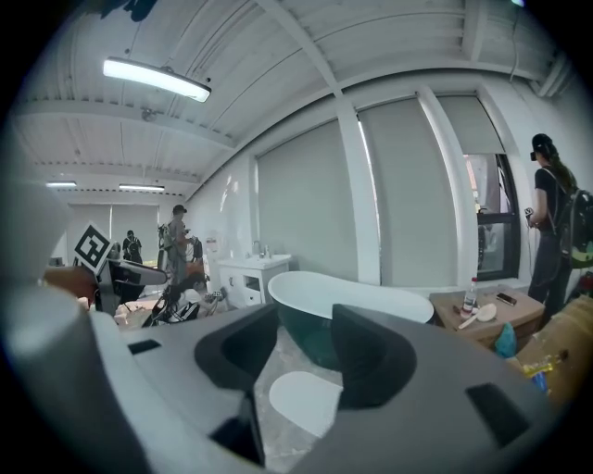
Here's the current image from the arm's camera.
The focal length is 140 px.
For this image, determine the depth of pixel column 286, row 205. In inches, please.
78 in
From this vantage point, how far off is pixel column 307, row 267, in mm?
1813 mm
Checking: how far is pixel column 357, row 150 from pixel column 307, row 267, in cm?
151 cm
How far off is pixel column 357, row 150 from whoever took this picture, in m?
1.29 m
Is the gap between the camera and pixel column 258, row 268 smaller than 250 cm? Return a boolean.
true
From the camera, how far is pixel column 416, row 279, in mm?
1148 mm
